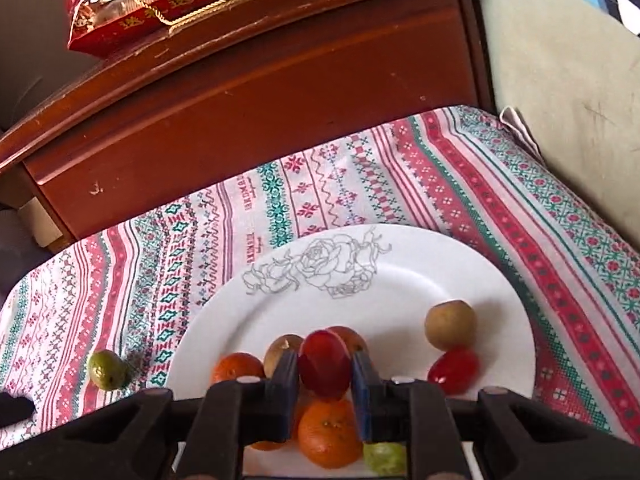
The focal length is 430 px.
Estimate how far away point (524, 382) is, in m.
0.177
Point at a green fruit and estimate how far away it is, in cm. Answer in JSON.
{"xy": [107, 370], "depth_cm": 26.4}
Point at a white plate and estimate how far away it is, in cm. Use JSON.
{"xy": [373, 280], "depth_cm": 27.0}
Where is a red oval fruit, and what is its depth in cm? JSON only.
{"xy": [456, 370], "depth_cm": 18.9}
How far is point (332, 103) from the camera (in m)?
0.361
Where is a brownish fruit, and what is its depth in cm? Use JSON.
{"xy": [449, 321], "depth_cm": 19.9}
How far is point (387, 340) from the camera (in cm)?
23.5
